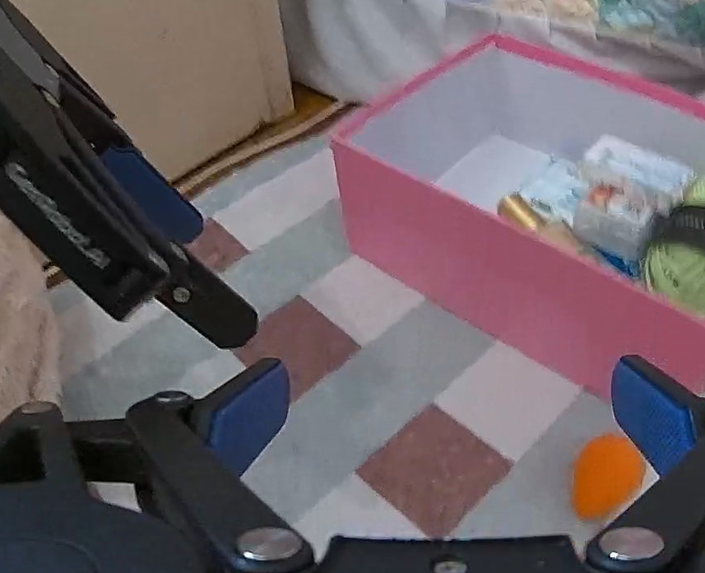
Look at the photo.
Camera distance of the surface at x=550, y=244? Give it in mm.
310

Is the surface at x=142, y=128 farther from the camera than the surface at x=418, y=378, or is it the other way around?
surface at x=142, y=128

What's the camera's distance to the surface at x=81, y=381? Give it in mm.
420

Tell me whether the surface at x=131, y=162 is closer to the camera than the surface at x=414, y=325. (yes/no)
yes

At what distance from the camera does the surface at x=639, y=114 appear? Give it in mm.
427

